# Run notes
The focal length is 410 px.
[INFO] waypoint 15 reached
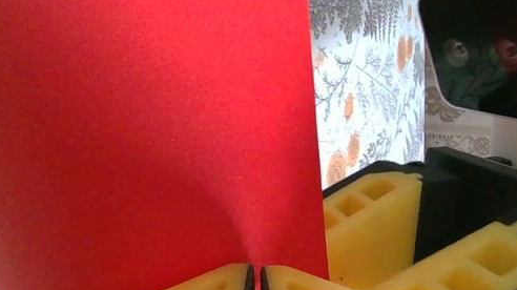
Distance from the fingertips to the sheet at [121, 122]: 47 millimetres.
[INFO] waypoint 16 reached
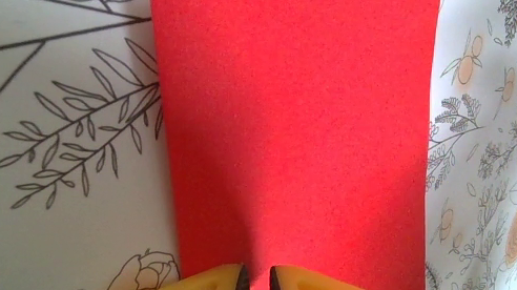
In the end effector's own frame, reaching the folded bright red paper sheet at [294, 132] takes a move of 8 millimetres to the right, 32 millimetres up and 14 millimetres forward.
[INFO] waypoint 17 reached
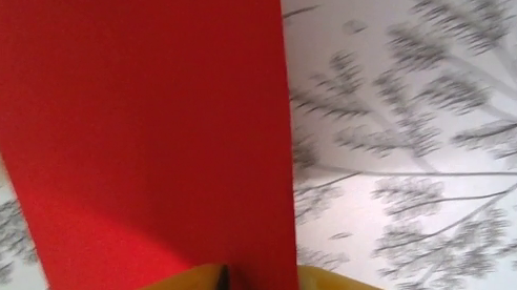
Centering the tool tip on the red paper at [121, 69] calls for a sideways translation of 35 millimetres to the left.
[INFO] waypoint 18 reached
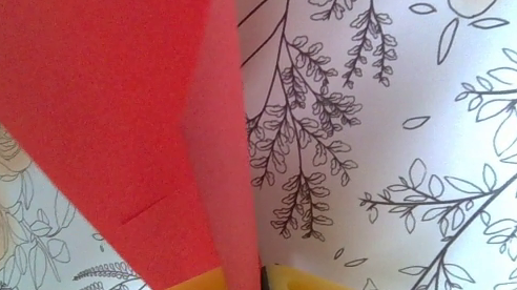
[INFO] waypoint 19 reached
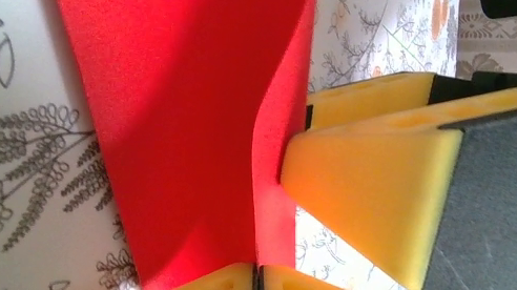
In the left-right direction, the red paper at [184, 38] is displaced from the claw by 16 millimetres to the left.
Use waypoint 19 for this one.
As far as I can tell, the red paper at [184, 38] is 88 millimetres from the camera.
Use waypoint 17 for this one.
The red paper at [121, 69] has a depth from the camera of 106 millimetres.
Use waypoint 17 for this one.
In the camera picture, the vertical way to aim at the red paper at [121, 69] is up.
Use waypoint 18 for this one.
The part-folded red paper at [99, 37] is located 69 millimetres from the end effector's fingertips.
